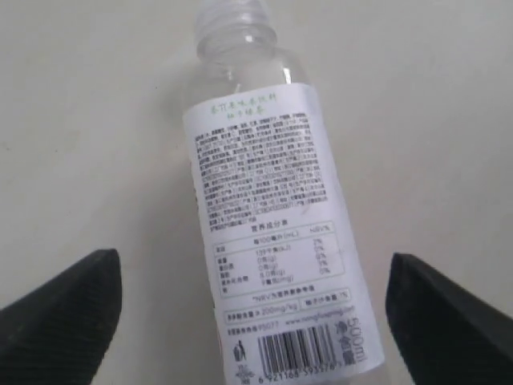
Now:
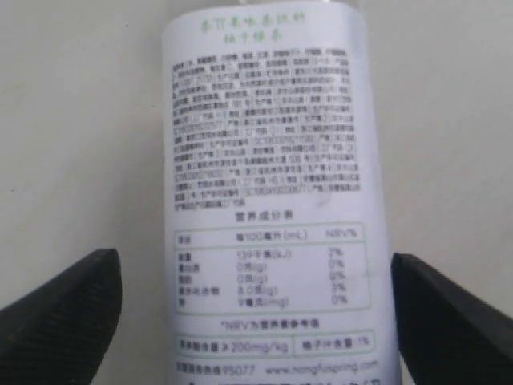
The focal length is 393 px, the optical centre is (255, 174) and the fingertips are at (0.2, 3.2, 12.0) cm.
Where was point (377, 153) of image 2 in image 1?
[336, 176]
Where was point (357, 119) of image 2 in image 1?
[318, 155]
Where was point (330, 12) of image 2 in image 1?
[291, 90]
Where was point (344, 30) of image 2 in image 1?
[302, 100]
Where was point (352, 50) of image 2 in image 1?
[309, 112]
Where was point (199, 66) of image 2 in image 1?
[213, 136]
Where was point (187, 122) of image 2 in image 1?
[210, 173]
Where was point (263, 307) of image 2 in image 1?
[278, 283]
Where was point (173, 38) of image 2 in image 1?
[193, 118]
